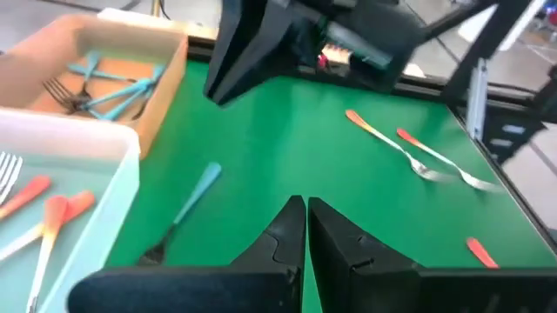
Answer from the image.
Operator: Depth to the teal-handled fork located at <185, 211>, please.
Robot: 0.303 m.
Operator: Determine the distance from the teal-handled fork located at <185, 211> to point <249, 157>.
Robot: 0.112 m.
Operator: Is point <204, 56> more in the foreground than point <249, 157>? True or false?
Robot: False.
Operator: How much distance separates the camera from point <405, 84>?
Robot: 0.592 m.
